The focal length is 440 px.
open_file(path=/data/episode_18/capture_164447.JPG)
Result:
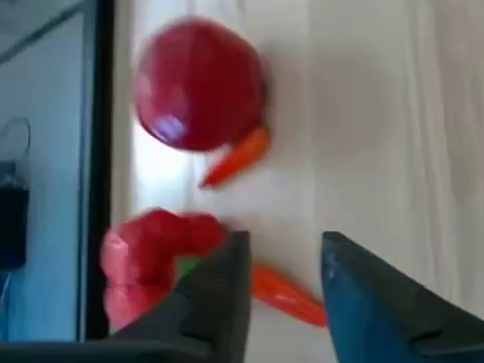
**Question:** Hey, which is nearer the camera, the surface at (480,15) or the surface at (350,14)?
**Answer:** surface at (480,15)

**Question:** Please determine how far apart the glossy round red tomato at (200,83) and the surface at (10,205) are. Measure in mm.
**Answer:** 2634

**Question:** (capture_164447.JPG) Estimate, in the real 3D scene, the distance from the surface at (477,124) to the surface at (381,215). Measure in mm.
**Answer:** 52

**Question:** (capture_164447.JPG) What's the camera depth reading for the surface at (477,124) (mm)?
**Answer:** 161

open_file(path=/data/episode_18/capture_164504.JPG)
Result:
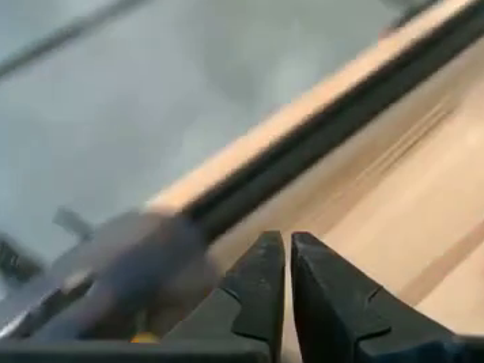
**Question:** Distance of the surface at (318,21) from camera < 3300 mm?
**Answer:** Yes.

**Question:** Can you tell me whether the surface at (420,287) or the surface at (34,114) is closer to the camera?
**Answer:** surface at (420,287)

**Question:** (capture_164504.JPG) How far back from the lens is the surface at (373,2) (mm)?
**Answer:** 1571

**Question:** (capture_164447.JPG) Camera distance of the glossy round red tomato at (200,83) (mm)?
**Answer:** 202

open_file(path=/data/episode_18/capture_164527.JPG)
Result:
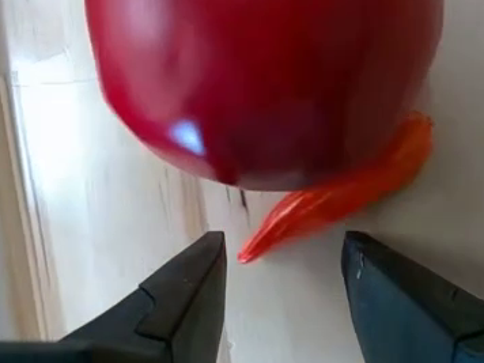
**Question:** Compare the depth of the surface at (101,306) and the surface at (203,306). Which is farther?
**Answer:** surface at (101,306)

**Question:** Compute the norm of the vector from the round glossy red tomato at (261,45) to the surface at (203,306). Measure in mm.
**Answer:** 44

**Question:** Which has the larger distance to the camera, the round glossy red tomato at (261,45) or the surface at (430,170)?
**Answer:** surface at (430,170)

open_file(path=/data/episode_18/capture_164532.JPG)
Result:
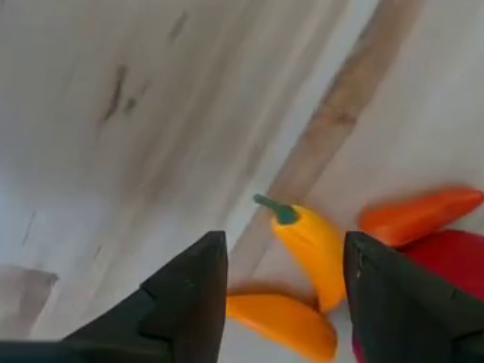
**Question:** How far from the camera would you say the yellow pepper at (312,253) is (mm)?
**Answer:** 130

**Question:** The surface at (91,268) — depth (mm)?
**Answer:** 117

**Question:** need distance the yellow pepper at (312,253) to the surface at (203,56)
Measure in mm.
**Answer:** 64

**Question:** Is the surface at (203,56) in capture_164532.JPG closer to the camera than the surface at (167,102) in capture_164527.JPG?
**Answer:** No.

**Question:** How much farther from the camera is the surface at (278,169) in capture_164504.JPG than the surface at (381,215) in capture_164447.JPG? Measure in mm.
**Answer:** 66

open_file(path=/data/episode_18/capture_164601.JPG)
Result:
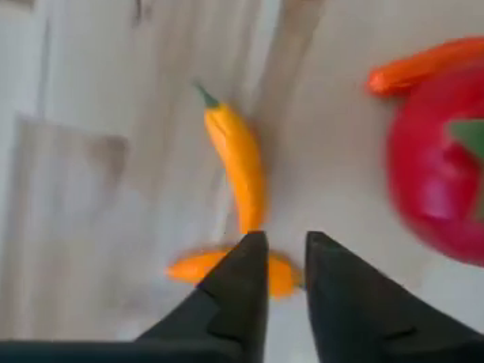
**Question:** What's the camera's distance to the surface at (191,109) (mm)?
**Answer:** 170

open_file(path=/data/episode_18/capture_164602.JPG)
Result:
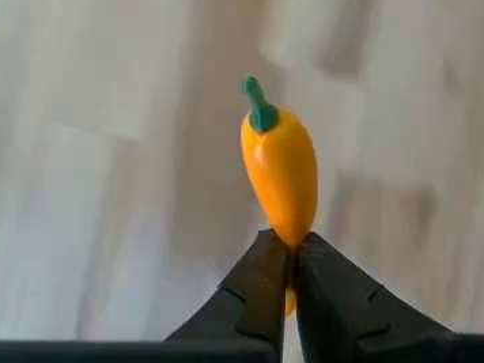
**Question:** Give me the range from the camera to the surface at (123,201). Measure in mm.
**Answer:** 198

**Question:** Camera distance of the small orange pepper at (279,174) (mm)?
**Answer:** 99

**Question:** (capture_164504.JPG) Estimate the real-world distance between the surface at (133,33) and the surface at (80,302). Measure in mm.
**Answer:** 1551

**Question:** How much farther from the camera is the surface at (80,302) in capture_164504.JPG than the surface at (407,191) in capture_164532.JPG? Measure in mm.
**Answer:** 34

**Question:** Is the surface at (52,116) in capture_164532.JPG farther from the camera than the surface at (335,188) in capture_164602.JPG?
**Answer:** No.

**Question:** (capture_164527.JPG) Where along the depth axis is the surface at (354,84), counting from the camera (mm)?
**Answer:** 64

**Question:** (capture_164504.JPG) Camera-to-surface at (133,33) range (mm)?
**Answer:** 1587

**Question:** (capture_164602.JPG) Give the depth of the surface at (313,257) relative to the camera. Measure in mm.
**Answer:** 88

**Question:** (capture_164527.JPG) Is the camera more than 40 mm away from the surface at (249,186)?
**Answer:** Yes.

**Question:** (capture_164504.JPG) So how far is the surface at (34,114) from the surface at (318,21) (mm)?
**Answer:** 1014

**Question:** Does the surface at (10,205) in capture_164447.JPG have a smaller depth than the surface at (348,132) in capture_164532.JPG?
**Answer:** No.

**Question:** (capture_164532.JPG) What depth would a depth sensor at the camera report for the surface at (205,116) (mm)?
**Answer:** 111

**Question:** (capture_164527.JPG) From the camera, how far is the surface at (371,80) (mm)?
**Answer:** 65

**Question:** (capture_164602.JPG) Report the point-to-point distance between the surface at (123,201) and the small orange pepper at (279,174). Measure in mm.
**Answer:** 117

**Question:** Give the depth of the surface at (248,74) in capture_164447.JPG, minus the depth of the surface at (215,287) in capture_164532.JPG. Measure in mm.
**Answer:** 127

